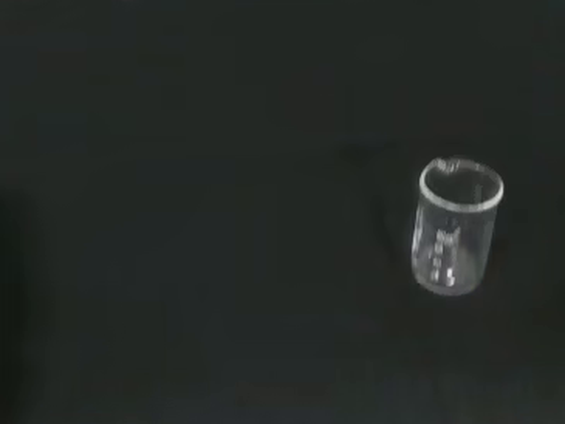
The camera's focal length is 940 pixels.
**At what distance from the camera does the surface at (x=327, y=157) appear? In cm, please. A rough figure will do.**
Roughly 77 cm.

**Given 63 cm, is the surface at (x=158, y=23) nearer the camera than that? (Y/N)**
N.

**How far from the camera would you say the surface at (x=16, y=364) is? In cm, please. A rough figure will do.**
Looks like 59 cm.

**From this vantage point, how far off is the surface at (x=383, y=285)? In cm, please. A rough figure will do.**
It's roughly 66 cm from the lens.

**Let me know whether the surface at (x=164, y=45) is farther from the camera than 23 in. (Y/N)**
Y.

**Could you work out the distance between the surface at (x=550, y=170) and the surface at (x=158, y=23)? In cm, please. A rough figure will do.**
Looks like 40 cm.

